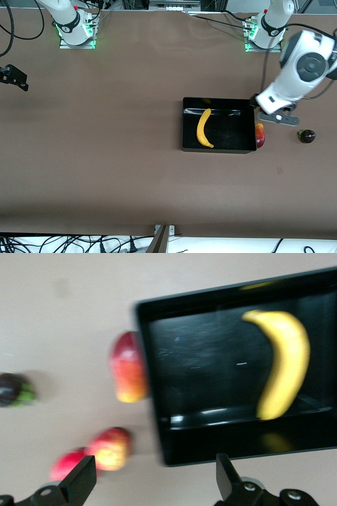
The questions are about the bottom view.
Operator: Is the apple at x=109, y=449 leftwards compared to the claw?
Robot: yes
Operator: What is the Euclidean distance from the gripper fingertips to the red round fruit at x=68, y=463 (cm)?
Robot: 28 cm
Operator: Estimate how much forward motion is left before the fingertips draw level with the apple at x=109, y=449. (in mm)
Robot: 181 mm
